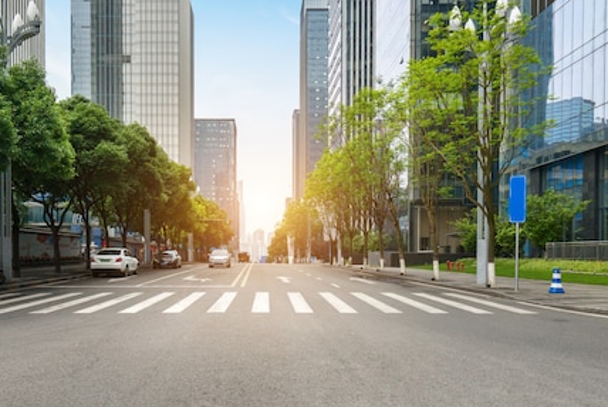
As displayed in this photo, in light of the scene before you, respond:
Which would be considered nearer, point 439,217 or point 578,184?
point 578,184

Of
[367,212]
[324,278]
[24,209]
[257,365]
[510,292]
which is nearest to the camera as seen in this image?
[257,365]

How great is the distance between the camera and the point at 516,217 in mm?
20779

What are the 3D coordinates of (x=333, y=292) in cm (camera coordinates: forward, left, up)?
(2046, -92, -288)

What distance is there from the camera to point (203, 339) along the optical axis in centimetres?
942

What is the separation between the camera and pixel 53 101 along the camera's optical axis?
23070 mm

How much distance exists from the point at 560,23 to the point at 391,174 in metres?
16.5

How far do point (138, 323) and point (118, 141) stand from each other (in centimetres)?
2358

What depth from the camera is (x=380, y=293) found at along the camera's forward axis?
20157 millimetres

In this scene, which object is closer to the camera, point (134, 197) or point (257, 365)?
point (257, 365)

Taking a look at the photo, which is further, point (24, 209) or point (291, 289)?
point (24, 209)

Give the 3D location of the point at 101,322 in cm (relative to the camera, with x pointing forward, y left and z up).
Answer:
(1152, 383, -224)

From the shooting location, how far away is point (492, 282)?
22.1m

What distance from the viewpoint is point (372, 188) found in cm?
4231

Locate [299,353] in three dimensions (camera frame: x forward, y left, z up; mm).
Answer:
(8294, 76, -1977)

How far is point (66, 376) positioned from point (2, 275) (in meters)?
18.4

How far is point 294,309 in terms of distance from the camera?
46.8 ft

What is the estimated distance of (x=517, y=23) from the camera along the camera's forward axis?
70.3 feet

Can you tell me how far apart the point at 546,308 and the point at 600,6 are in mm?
28358

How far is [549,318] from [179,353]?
335 inches

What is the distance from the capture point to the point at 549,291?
19868mm

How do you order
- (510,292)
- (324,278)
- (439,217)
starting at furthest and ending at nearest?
(439,217) → (324,278) → (510,292)

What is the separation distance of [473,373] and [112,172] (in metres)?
28.0
